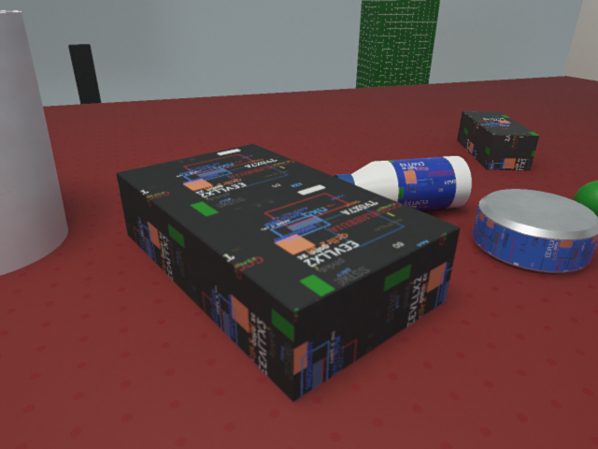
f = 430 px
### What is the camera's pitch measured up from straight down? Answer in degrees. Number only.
63

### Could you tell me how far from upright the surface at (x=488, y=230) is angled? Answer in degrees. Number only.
0

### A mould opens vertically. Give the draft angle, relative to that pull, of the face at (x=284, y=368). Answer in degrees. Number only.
0

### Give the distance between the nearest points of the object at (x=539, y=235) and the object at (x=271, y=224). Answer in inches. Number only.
2.8

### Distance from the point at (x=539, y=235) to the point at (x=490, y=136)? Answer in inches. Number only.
9.3

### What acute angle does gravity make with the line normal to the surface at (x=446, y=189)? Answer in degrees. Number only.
81

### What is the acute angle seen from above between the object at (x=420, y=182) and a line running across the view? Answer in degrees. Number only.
13

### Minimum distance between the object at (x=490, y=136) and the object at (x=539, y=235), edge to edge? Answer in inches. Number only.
5.7

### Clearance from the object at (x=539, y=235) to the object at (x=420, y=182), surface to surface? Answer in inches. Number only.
0.9

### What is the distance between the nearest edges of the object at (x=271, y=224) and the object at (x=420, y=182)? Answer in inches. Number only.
1.0

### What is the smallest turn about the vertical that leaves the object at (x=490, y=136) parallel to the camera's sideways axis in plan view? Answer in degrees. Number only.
87

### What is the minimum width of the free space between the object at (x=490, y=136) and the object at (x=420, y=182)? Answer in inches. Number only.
4.4

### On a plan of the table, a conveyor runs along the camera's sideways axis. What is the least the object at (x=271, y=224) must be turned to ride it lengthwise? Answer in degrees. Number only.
50

